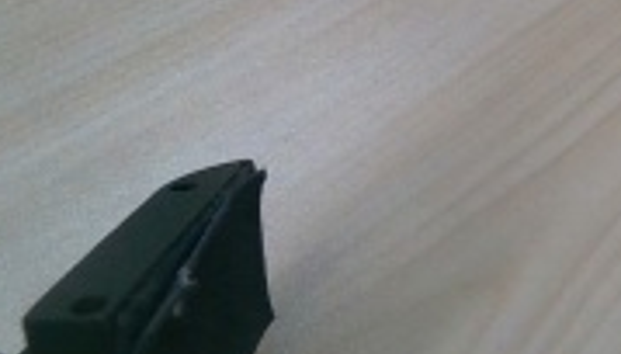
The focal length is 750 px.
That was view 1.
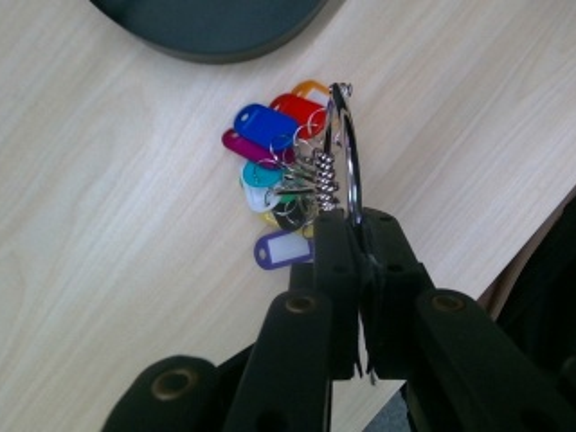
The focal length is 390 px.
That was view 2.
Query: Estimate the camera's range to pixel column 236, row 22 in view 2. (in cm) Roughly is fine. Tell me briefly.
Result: About 22 centimeters from the camera.
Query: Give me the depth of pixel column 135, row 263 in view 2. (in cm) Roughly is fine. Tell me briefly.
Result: The depth is 25 centimeters.
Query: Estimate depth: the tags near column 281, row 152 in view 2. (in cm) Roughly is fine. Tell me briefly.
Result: 22 centimeters.
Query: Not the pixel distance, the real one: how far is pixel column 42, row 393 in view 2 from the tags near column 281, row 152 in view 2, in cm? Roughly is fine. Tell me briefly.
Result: Approximately 22 centimeters.
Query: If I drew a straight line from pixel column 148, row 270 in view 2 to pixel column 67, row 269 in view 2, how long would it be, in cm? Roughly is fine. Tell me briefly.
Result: It comes to 5 centimeters.
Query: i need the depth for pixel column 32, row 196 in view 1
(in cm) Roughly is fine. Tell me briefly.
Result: It's 13 centimeters away.
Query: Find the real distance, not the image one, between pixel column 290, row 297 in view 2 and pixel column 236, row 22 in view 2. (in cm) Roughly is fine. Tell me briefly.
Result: Somewhere around 20 centimeters.
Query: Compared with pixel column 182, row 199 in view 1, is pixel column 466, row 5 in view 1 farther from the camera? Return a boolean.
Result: True
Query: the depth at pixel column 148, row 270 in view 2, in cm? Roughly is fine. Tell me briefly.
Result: 25 centimeters, roughly.
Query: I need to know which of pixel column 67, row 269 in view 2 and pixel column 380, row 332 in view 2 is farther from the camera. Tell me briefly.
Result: It's pixel column 67, row 269 in view 2.
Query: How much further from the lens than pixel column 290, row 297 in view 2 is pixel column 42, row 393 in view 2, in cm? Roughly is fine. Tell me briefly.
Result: 18 centimeters more distance.
